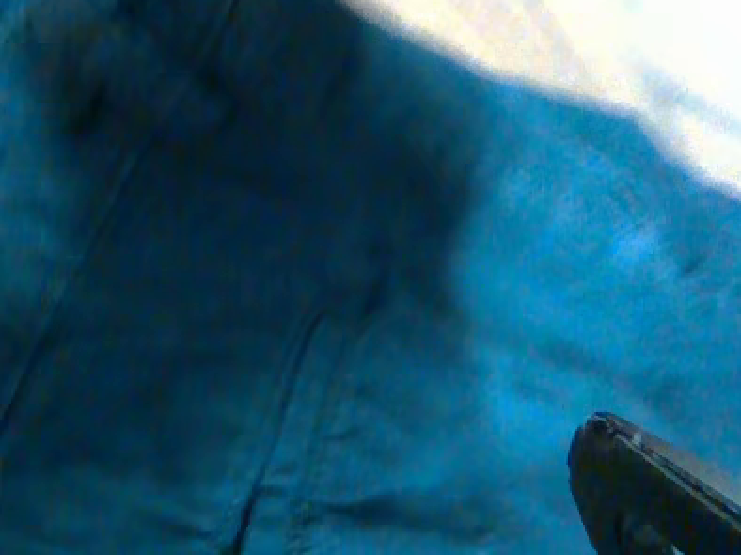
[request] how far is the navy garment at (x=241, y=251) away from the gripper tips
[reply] The navy garment is 9.7 cm away.
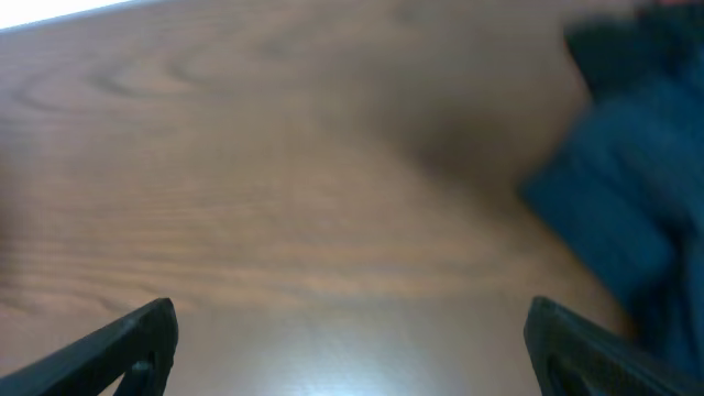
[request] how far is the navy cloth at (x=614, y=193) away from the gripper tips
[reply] The navy cloth at (x=614, y=193) is 24.0 cm away.
